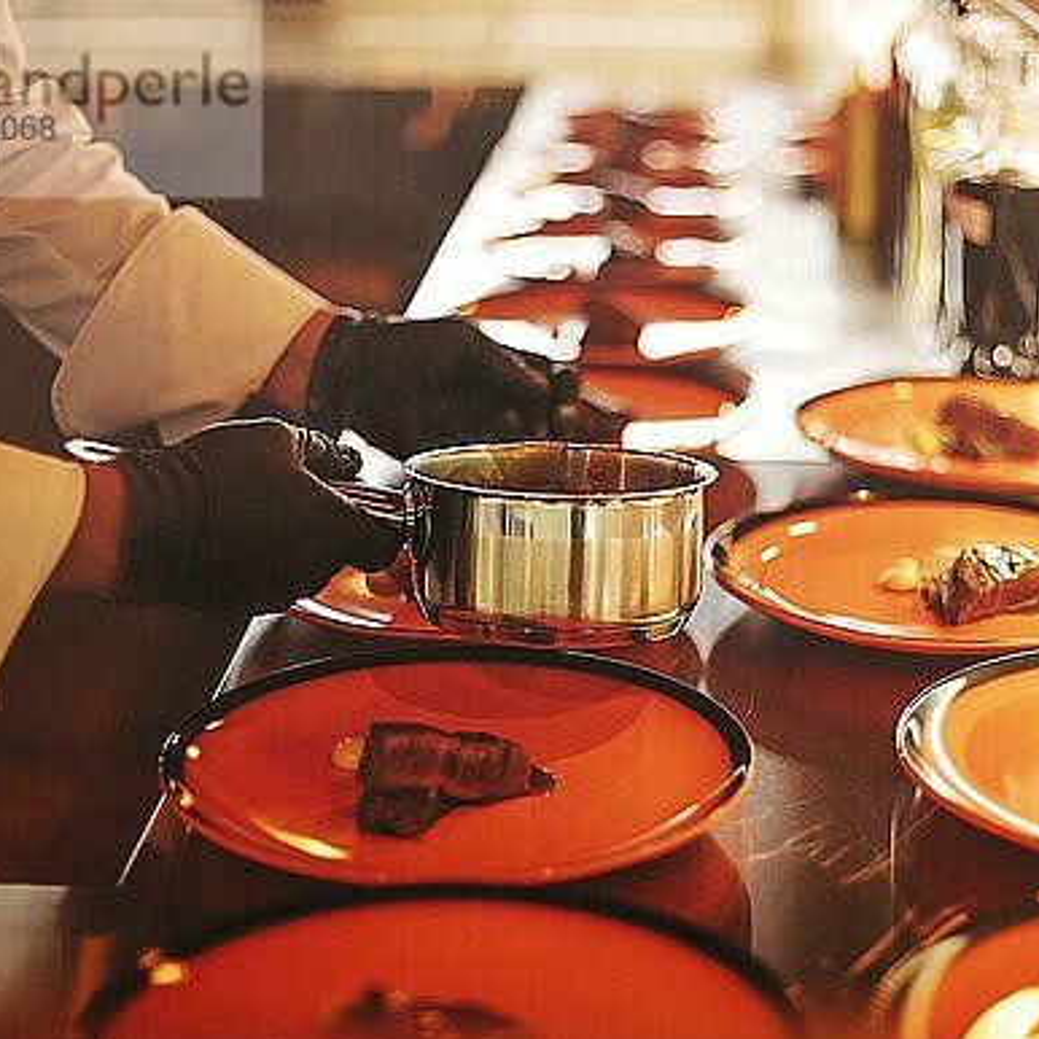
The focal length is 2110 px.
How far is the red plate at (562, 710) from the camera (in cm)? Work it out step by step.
Opposite edges: (160, 765), (756, 765)
True size: about 30.8 cm
Size in the image = 756 - 160 = 596 px
Depth = focal length * true size / size in the image = 2110 * 30.8 / 596 = 109.0 cm
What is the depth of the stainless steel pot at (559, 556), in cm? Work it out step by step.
Opposite edges: (409, 534), (706, 552)
True size: about 15.8 cm
Size in the image = sqrt((706 - 409)^2 + (552 - 534)^2) = 298 px
Depth = focal length * true size / size in the image = 2110 * 15.8 / 298 = 111.9 cm
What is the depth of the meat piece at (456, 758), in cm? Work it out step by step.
Opposite edges: (361, 753), (555, 780)
True size: about 9.6 cm
Size in the image = sqrt((555 - 361)^2 + (780 - 753)^2) = 196 px
Depth = focal length * true size / size in the image = 2110 * 9.6 / 196 = 103.3 cm
